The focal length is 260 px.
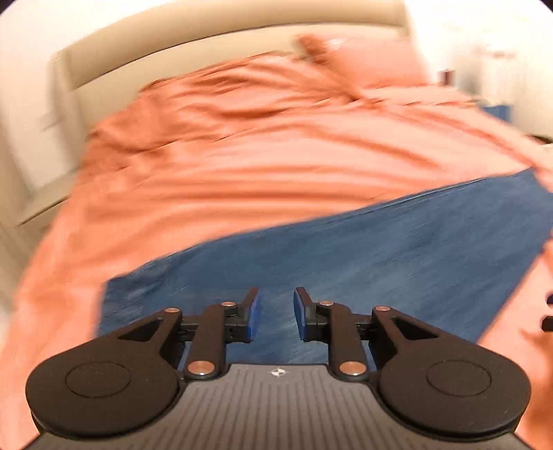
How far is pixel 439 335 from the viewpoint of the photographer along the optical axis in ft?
0.225

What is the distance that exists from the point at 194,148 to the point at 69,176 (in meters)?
0.948

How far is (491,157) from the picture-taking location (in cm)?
45.8

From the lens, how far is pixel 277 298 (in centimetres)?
24.5

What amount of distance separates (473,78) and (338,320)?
8.298 feet

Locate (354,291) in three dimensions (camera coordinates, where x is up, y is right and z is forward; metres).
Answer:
(-0.068, 0.084, 0.268)

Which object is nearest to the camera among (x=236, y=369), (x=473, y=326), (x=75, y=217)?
(x=236, y=369)

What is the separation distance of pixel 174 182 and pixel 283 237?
0.292 m

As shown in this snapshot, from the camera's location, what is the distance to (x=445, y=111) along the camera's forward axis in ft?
2.298

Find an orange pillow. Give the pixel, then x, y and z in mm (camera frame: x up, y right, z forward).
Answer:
[373, 62], at (754, 435, 917)

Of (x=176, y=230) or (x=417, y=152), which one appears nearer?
(x=176, y=230)

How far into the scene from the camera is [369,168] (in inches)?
18.43

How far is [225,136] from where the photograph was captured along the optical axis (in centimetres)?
68.7

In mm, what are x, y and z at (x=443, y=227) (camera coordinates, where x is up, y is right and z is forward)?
(2, 248, 323)

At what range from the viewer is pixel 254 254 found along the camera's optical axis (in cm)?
32.1

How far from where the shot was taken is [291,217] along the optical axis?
387mm

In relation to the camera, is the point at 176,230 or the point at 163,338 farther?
the point at 176,230

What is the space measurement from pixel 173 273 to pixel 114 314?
0.311ft

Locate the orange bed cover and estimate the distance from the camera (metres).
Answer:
[241,172], 0.500 metres
